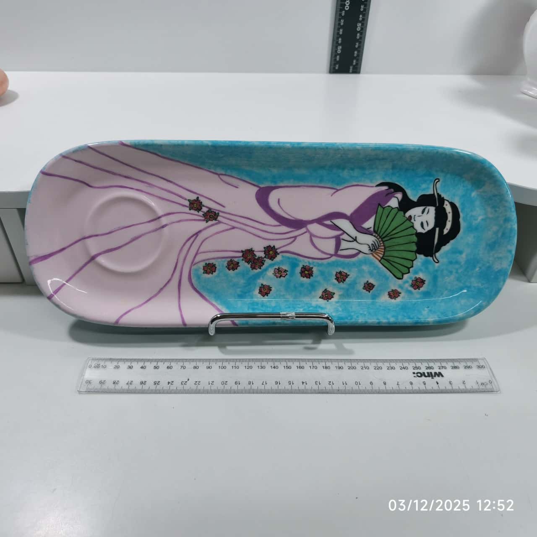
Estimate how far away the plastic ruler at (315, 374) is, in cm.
36.0
